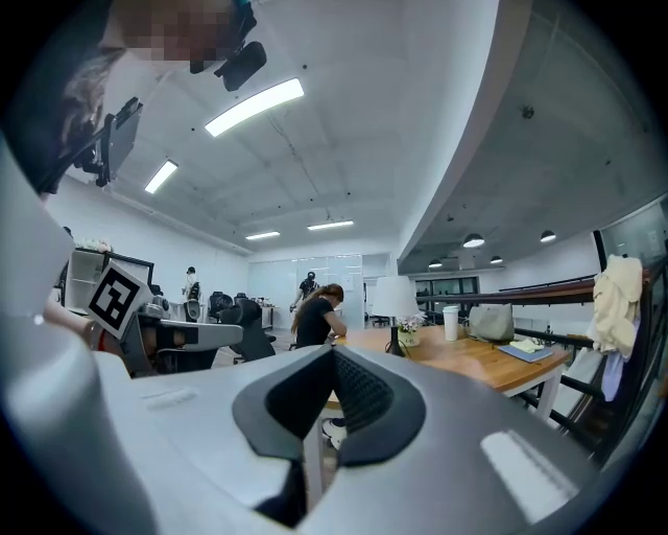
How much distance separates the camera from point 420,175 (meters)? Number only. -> 1.94
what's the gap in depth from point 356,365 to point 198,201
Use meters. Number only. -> 3.52
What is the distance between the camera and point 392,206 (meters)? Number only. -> 4.26
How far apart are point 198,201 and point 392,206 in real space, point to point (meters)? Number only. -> 5.75
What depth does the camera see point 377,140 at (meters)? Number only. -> 2.36
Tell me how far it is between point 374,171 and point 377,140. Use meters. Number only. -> 0.81
